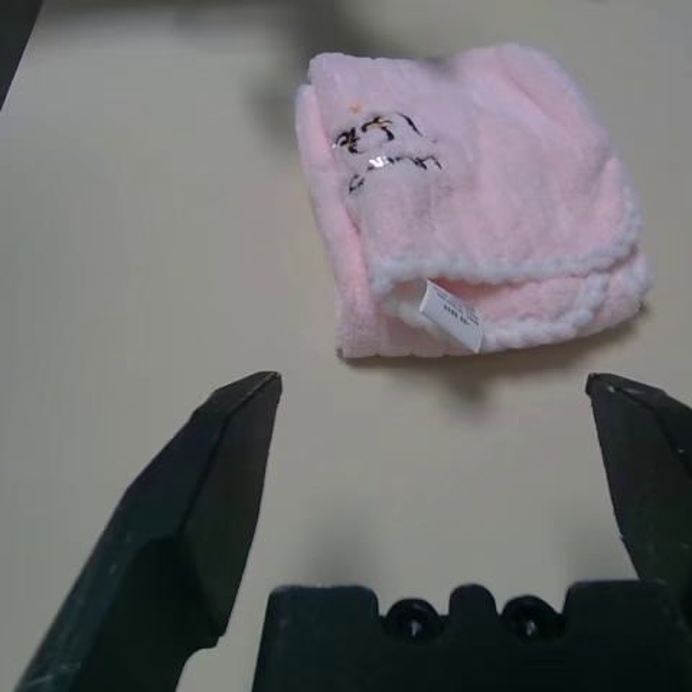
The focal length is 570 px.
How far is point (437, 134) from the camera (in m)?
0.225
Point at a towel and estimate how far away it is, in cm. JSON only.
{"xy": [464, 172], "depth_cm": 22.0}
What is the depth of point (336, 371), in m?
0.203
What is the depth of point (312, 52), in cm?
33.0
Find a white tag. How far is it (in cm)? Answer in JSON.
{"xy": [440, 306], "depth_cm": 18.0}
